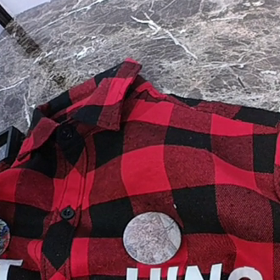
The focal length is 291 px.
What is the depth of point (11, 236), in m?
0.249
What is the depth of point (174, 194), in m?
0.216
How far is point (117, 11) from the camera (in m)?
0.435
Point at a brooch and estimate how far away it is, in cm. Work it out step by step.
Location: (153, 238)
Edge pixels: (123, 238), (181, 238)
Apparent size = 181 - 123 = 58 px
True size ≈ 4.4 cm
Depth = focal length × true size / apparent size = 291 × 4.4 / 58 = 22.1 cm
